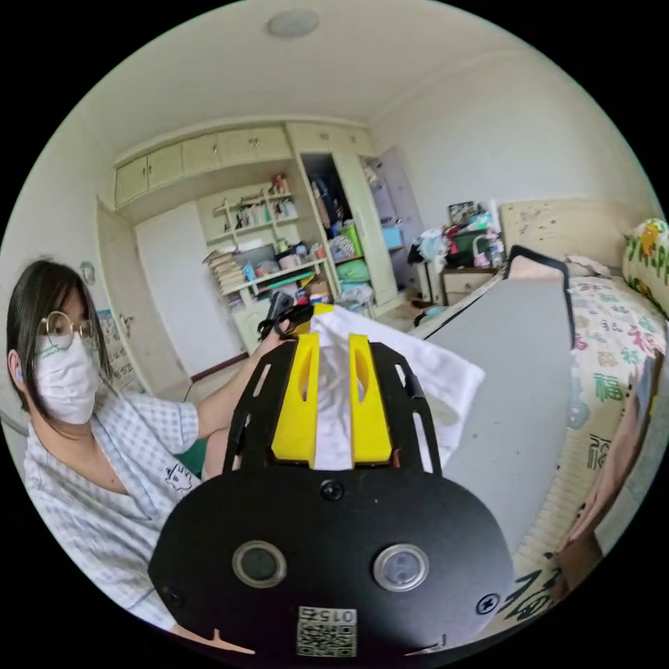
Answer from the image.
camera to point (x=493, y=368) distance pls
~38 cm
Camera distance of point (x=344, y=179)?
~206 cm
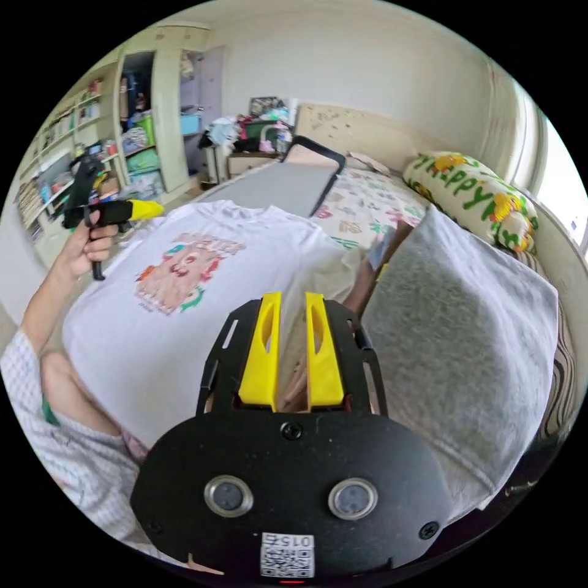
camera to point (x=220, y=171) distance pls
~164 cm
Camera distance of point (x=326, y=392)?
~6 cm
